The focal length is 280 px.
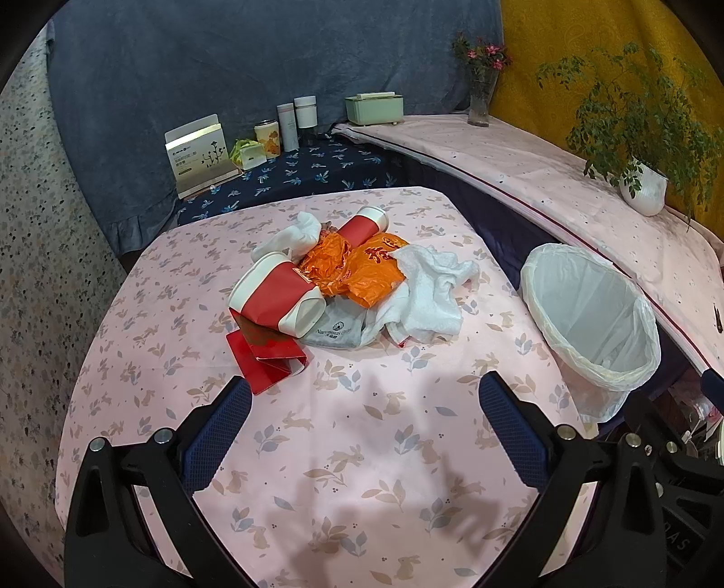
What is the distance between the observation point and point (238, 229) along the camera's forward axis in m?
0.474

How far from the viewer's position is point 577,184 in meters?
0.527

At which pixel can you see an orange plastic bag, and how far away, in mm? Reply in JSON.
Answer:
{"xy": [353, 267], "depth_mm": 278}

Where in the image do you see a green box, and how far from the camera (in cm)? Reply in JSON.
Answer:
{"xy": [374, 107], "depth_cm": 82.1}

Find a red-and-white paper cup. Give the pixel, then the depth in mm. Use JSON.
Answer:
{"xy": [276, 296], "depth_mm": 276}

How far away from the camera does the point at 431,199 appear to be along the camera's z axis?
1.687ft

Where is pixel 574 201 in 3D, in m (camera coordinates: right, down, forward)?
(0.465, -0.204, 0.456)

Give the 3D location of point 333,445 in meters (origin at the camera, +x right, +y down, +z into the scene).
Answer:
(-0.026, 0.132, 0.216)

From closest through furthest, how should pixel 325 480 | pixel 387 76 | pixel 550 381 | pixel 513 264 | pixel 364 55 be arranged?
pixel 325 480, pixel 550 381, pixel 513 264, pixel 364 55, pixel 387 76

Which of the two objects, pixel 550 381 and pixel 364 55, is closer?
pixel 550 381

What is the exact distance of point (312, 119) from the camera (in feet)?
2.936

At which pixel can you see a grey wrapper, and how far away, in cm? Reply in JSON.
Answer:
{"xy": [335, 330], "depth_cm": 29.3}

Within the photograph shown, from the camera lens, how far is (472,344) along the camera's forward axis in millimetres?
279

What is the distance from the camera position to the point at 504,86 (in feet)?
2.808

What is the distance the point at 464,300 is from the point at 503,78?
1.182 meters

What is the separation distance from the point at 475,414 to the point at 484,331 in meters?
0.099

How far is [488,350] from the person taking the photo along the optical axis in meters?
0.272

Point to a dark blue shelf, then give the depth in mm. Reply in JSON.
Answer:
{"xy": [308, 174], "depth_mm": 728}

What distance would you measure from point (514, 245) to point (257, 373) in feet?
2.261

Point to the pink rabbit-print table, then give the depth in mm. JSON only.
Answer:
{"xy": [344, 452], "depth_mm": 210}

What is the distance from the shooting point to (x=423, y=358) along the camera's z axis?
27.3cm

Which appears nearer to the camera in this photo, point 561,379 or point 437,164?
point 561,379

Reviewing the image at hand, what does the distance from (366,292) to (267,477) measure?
189 millimetres
